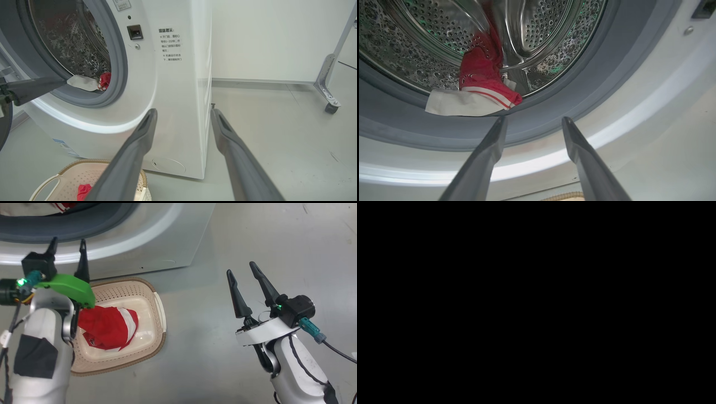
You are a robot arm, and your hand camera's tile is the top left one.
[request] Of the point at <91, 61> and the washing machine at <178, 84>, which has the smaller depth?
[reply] the washing machine at <178, 84>
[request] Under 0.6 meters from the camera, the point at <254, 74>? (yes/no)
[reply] no
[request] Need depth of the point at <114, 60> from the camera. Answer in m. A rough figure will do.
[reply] 0.24 meters
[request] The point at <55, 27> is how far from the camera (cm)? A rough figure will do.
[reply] 42 centimeters
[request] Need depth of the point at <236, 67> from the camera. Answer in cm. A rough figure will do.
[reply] 74 centimeters
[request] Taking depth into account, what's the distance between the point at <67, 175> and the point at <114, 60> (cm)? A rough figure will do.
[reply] 38 centimeters
